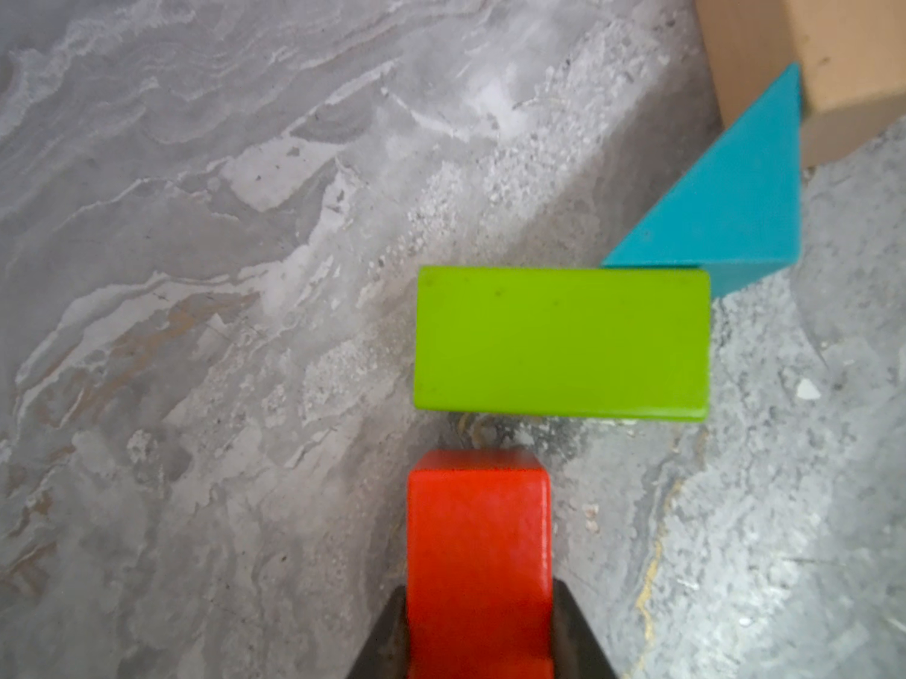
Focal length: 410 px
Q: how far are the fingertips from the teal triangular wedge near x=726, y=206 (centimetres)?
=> approx 9.6cm
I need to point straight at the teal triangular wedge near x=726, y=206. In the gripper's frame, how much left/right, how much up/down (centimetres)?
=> Move 5.0cm to the right and 7.9cm up.
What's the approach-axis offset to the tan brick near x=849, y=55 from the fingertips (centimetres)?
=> 3.4cm in the pointing direction.
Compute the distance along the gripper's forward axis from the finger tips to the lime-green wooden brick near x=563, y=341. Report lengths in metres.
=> Estimated 0.013m.
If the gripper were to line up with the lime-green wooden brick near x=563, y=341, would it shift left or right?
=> Right, as far as I can tell.
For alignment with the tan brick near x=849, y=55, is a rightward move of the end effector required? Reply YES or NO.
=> YES.
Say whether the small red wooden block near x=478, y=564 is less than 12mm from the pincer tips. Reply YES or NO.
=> NO.
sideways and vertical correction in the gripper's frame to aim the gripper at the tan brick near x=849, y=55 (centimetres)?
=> Shift 7.2cm to the right and 10.4cm up.
